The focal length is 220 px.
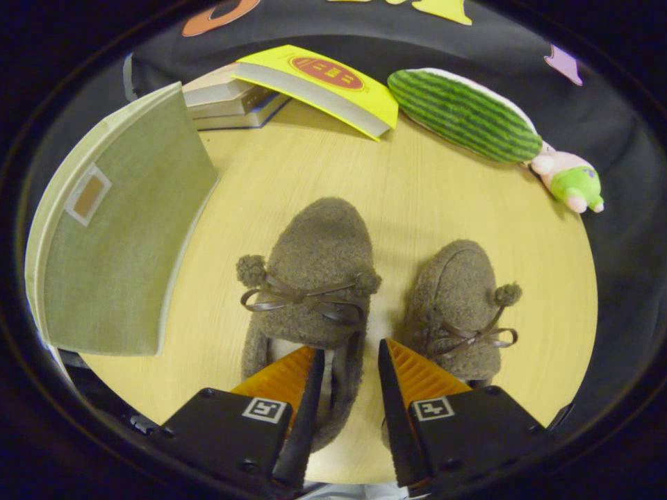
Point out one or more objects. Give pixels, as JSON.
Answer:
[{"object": "closed green storage box", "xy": [120, 228]}]

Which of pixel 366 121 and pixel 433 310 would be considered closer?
pixel 433 310

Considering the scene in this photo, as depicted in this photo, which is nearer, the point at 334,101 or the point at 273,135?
the point at 334,101

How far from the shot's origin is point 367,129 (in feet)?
0.974

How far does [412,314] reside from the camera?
0.546ft

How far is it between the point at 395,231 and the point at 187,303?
0.246m

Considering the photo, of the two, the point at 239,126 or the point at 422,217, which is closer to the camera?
the point at 422,217

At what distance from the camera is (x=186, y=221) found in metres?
0.219

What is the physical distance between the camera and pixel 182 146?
166 mm

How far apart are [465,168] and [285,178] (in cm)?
28.7

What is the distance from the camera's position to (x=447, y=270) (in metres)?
0.155

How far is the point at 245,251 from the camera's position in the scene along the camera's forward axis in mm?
224

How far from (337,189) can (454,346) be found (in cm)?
22.8

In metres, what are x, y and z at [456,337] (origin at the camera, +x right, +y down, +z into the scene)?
(0.080, 0.066, 0.119)

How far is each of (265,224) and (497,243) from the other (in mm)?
288

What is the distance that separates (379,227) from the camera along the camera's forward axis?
24.0 cm

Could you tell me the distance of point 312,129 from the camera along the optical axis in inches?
12.96

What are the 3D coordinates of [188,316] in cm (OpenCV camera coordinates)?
(-15.5, 7.9, 19.0)
